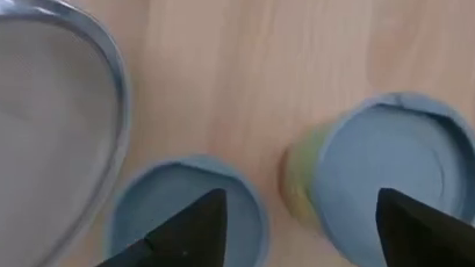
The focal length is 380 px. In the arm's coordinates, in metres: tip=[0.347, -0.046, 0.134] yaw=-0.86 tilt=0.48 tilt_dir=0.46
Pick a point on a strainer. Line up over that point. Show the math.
Strainer: at (13, 98)
Where the gripper would land: (271, 207)
Gap right in the picture ≈ -0.143 m
Gap up in the picture ≈ 0.060 m
Picture right, in the arm's axes = (cos(yaw), sin(yaw)) = (cos(-0.86), sin(-0.86)) = (0.652, -0.758)
Picture up, in the arm's axes = (-sin(yaw), cos(yaw)) = (0.758, 0.652)
Move = gap right × picture right + gap up × picture up = -0.143 × (0.652, -0.758) + 0.060 × (0.758, 0.652) = (-0.048, 0.148) m
New position = tip + move = (0.347, -0.046) + (-0.048, 0.148) = (0.299, 0.102) m
Length of the move = √((-0.048)² + 0.148²) = 0.156 m
Lined up before moving (within 0.02 m)? 0.156 ≥ 0.02, so no
